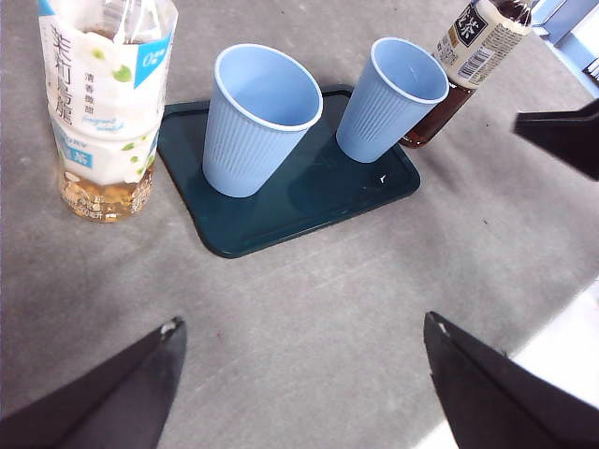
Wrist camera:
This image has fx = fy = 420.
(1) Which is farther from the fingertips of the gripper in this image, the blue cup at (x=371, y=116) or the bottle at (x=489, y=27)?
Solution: bottle
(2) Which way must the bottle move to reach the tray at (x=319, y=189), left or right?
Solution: left
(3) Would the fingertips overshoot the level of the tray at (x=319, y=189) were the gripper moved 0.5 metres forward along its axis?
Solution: yes
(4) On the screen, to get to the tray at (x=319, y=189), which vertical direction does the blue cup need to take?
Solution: down
